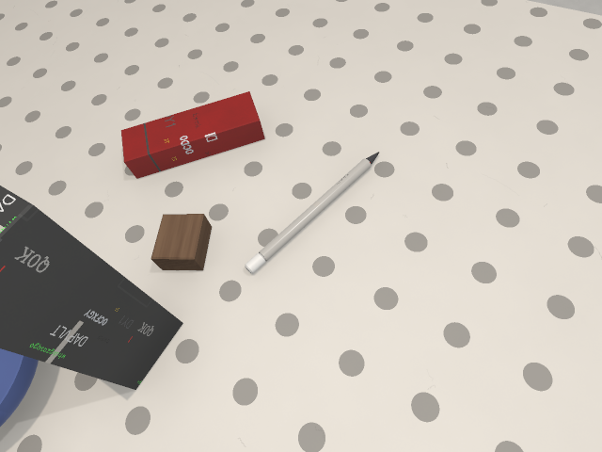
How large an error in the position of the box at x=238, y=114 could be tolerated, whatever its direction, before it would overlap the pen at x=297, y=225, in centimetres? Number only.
7.6
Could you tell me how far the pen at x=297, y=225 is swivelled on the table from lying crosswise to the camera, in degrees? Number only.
44
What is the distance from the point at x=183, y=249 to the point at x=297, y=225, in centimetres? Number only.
7.7
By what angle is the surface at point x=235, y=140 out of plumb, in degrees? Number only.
0
